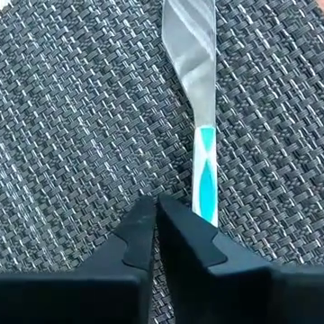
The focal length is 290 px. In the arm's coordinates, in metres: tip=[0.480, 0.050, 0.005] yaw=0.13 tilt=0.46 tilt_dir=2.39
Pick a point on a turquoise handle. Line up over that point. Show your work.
Turquoise handle: pixel (207, 167)
Where the gripper would land: (163, 211)
Gap right in the image ≈ 0.015 m
Gap up in the image ≈ 0.017 m
Image right, in the arm's axes = (cos(yaw), sin(yaw)) = (cos(0.13), sin(0.13)) = (0.992, 0.130)
Image up, in the arm's axes = (-sin(yaw), cos(yaw)) = (-0.130, 0.992)
Move = gap right × image right + gap up × image up = 0.015 × (0.992, 0.130) + 0.017 × (-0.130, 0.992) = (0.013, 0.019) m
Goal = tip + move = (0.480, 0.050) + (0.013, 0.019) = (0.493, 0.069) m
Length of the move = √(0.013² + 0.019²) = 0.023 m
Lined up before moving (within 0.02 m)? 0.023 ≥ 0.02, so no
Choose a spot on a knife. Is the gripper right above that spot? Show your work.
Knife: pixel (191, 54)
Where the gripper would land: (163, 211)
Gap right in the image ≈ 0.010 m
Gap up in the image ≈ 0.056 m
Image right, in the arm's axes = (cos(yaw), sin(yaw)) = (cos(0.13), sin(0.13)) = (0.992, 0.130)
Image up, in the arm's axes = (-sin(yaw), cos(yaw)) = (-0.130, 0.992)
Move = gap right × image right + gap up × image up = 0.010 × (0.992, 0.130) + 0.056 × (-0.130, 0.992) = (0.003, 0.057) m
Goal = tip + move = (0.480, 0.050) + (0.003, 0.057) = (0.483, 0.107) m
Length of the move = √(0.003² + 0.057²) = 0.057 m
Lined up (within 0.02 m)? 0.057 ≥ 0.02, so no
